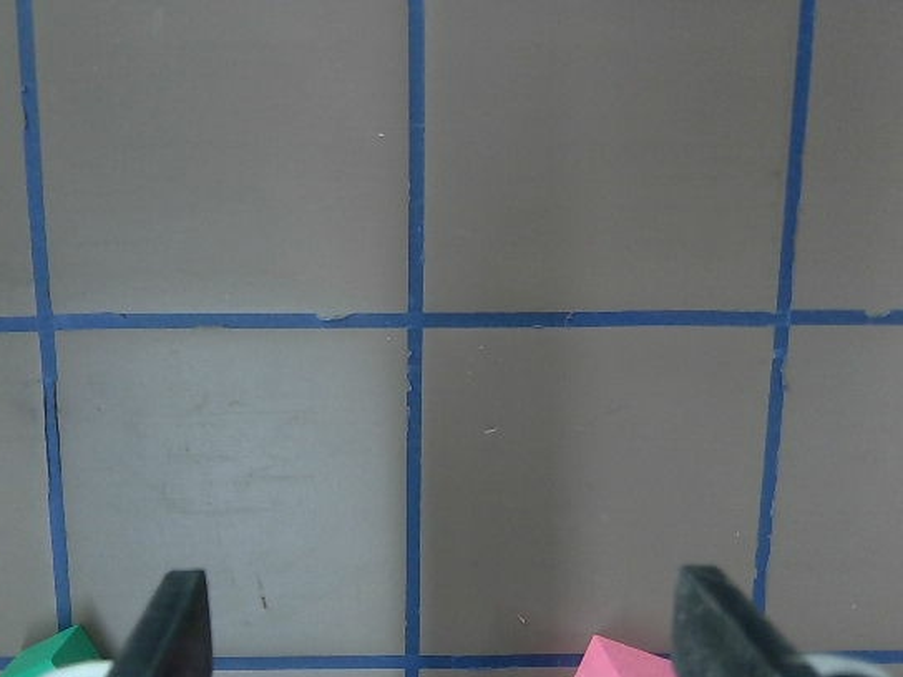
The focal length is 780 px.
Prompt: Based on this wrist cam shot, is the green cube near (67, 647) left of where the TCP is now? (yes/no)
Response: yes

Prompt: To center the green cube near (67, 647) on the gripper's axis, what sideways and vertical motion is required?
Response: The in-plane displacement from the gripper axis to the green cube near (67, 647) amounts to 9 inches to the left and 8 inches down.

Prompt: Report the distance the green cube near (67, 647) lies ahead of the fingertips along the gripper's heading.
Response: The axial distance from the jaws to the green cube near (67, 647) is 12 inches.

